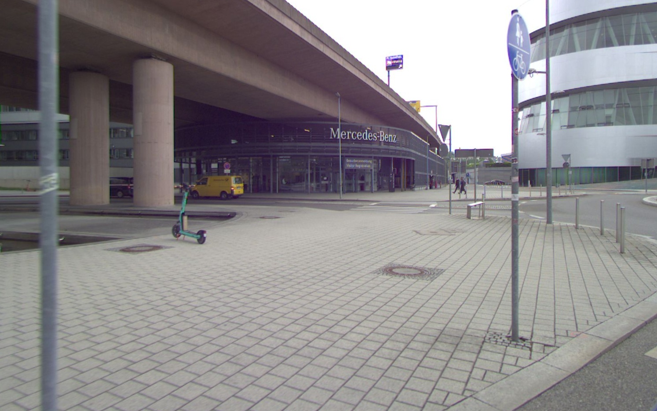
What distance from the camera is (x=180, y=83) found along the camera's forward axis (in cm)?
2885

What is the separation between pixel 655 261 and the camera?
8.02 meters

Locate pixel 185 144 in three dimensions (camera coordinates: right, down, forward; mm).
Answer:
(-15923, -6542, 48107)

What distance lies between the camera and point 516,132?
4.07m

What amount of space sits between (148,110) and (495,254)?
18.9m

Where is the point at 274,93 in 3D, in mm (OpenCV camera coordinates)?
(-4177, -8268, 33132)

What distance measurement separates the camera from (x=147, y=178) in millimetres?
21937

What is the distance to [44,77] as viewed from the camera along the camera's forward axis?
3151 cm

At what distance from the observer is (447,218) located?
50.2 feet

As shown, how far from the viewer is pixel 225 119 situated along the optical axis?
52130mm

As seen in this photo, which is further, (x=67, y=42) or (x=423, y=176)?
(x=423, y=176)

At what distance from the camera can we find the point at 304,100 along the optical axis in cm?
3743

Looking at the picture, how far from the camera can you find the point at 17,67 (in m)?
29.7

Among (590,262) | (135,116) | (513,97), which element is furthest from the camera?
(135,116)

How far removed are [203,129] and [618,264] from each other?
43460 millimetres

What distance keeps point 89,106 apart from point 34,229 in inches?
566

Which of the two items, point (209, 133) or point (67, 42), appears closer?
point (67, 42)

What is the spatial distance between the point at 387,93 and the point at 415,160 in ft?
39.1

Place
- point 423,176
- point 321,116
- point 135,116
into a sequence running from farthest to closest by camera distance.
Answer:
point 423,176 → point 321,116 → point 135,116

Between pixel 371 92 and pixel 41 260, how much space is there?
42.0m

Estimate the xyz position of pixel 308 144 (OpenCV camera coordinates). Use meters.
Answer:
(-2.07, -5.94, 44.15)

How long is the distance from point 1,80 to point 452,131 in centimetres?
2961

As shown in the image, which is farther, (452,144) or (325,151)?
(325,151)
